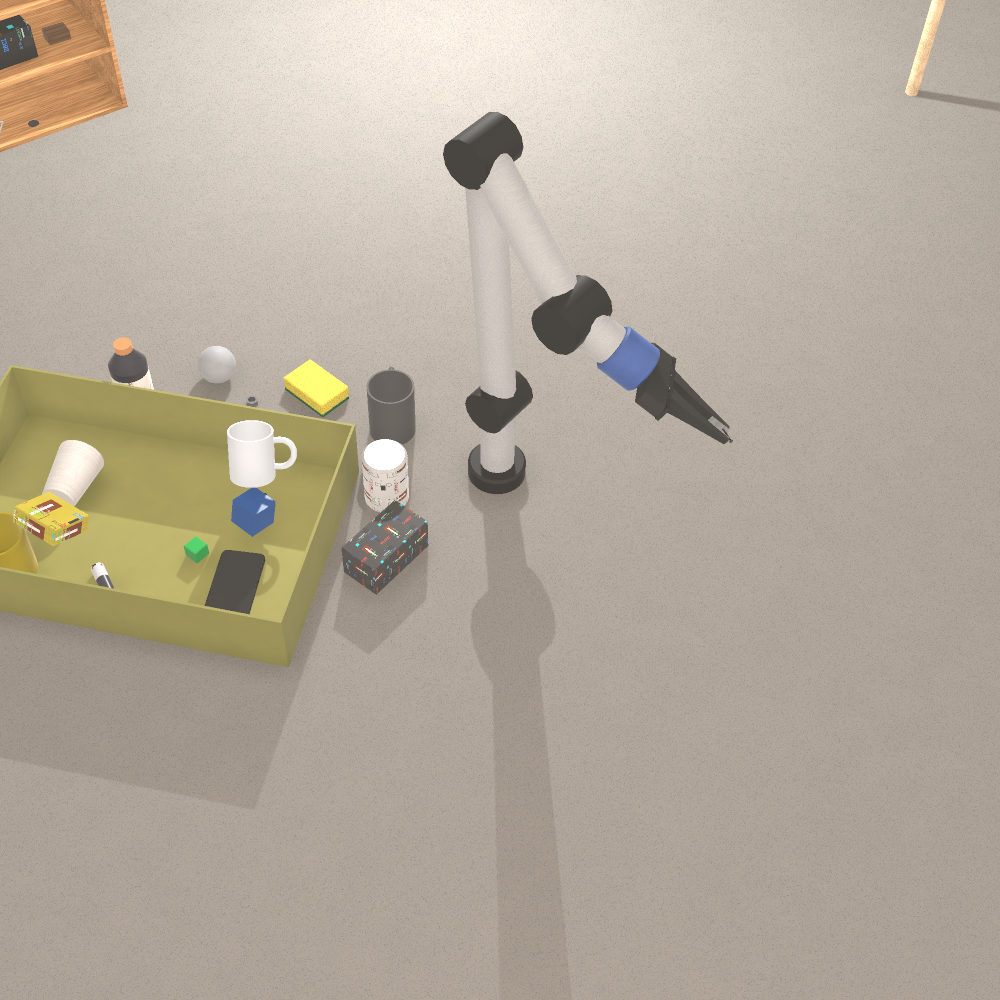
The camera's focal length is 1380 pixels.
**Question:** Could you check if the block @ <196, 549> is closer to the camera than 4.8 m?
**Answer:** Yes

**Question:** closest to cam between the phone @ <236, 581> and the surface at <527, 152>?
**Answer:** The phone @ <236, 581>

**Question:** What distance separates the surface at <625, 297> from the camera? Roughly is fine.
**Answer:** About 2.6 m

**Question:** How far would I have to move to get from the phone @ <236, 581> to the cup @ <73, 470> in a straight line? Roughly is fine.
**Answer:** About 0.3 m

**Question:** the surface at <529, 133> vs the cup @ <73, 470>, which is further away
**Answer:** The surface at <529, 133>

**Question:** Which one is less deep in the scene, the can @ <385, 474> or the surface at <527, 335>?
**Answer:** The can @ <385, 474>

